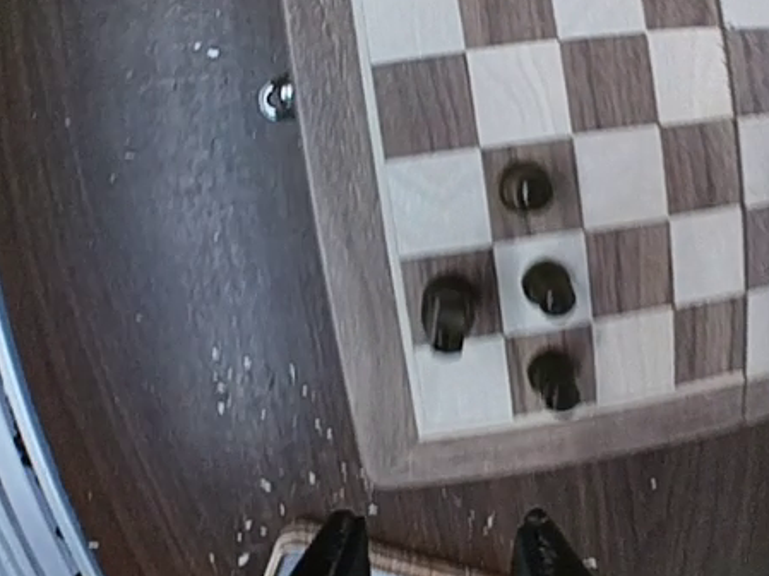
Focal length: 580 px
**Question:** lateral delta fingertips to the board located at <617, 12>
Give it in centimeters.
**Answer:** right by 5.8 centimeters

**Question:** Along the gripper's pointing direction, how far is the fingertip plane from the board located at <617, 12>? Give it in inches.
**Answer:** 4.8 inches

